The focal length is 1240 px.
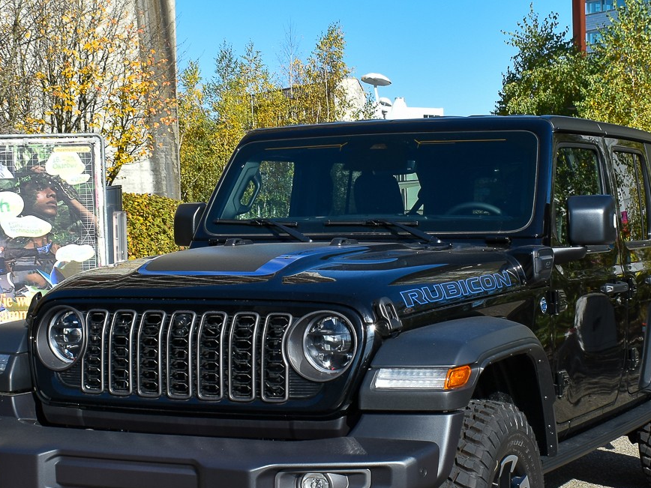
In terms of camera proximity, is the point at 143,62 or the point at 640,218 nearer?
the point at 640,218

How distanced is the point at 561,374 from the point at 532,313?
0.41 metres

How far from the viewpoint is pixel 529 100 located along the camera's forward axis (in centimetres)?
3378

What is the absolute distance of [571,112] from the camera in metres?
32.7

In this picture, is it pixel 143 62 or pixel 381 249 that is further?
pixel 143 62

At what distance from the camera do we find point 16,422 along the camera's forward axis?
4511 mm

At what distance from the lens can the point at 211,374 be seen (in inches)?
166

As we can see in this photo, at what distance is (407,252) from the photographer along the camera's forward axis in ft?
16.1

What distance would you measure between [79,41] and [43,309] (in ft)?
37.9

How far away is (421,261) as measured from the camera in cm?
472

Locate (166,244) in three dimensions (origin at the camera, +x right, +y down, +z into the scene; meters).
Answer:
(-1.88, 0.01, 14.71)

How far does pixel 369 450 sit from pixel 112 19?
1307 cm

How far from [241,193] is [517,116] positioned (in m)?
1.35

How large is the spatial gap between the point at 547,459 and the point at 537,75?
2966 cm

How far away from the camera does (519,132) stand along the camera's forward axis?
5.63 meters

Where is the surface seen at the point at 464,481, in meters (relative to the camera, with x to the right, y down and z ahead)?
(0.47, 0.80, 4.12)

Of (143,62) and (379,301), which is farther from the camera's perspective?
(143,62)

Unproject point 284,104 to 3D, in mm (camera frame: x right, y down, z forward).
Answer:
(-1330, -4566, 40859)

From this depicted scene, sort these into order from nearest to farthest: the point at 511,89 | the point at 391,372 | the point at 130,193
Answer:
the point at 391,372
the point at 130,193
the point at 511,89

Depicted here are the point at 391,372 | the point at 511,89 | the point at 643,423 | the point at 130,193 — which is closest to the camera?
the point at 391,372

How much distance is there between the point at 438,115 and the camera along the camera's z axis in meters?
6.40

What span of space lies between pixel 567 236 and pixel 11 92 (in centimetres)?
1066

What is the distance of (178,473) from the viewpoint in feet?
13.2
